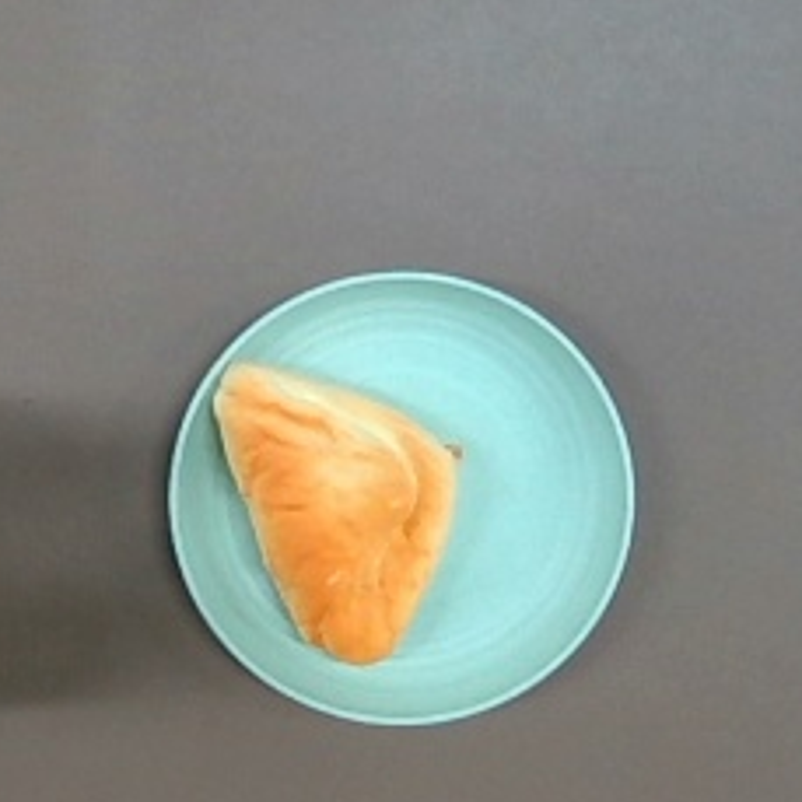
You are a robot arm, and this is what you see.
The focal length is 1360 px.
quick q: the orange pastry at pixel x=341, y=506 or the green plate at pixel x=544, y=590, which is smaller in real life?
The orange pastry
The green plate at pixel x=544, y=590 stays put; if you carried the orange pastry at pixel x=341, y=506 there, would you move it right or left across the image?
Right
